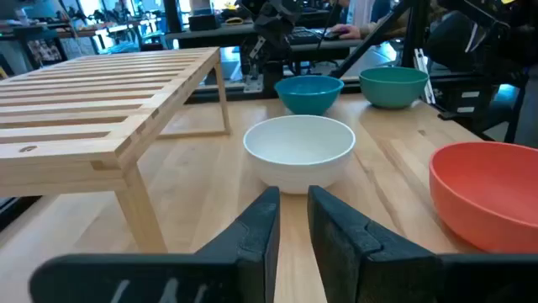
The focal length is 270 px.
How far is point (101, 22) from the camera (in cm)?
354.5
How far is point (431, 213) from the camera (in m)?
0.322
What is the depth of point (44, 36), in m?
3.049
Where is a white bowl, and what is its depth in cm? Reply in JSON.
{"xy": [299, 151], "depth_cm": 43.9}
